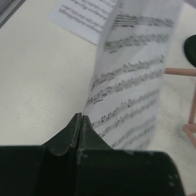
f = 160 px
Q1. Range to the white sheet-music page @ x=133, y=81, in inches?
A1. 7.1 inches.

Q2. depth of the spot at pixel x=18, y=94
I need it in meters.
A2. 0.315 meters.

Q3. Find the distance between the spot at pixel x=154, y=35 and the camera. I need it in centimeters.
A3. 17.1 centimeters.

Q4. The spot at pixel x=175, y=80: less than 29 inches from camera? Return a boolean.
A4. True

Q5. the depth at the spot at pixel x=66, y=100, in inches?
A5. 13.3 inches.

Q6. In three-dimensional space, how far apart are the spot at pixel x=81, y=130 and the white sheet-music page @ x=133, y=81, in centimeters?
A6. 10.0 centimeters.

